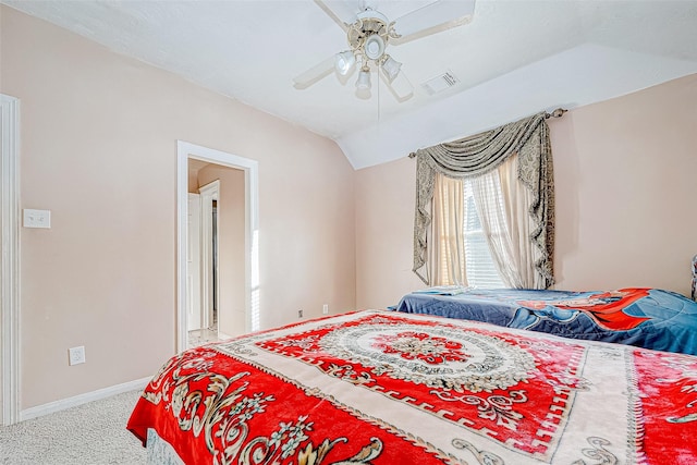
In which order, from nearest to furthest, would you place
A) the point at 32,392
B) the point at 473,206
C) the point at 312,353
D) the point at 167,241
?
1. the point at 312,353
2. the point at 32,392
3. the point at 167,241
4. the point at 473,206

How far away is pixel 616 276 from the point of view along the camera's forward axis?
266 centimetres

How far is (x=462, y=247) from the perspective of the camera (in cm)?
361

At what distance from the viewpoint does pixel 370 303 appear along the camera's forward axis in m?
4.58

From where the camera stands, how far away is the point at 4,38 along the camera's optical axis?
2127 millimetres

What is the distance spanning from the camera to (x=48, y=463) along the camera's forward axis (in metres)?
1.68

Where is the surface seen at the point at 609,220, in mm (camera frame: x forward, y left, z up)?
(2705, -2174, 100)

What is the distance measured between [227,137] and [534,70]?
116 inches

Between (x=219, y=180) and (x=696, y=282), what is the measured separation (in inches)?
187

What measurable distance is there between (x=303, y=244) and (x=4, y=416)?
9.15 feet

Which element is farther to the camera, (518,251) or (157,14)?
(518,251)

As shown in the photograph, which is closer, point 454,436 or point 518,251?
point 454,436

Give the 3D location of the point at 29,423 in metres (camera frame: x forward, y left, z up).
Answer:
(2.06, 2.03, -1.21)

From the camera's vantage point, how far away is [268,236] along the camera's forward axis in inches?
146

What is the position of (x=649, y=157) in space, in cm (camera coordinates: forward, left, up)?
(254, -236, 59)

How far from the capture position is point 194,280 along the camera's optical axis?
4.66 m

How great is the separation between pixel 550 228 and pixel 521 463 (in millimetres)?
2890

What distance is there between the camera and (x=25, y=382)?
2.12m

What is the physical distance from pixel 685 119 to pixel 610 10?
3.39 ft

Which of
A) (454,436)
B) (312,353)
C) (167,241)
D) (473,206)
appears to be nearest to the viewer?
(454,436)

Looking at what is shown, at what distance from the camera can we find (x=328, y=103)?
11.6ft

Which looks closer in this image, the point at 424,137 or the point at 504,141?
the point at 504,141

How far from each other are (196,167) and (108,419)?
139 inches
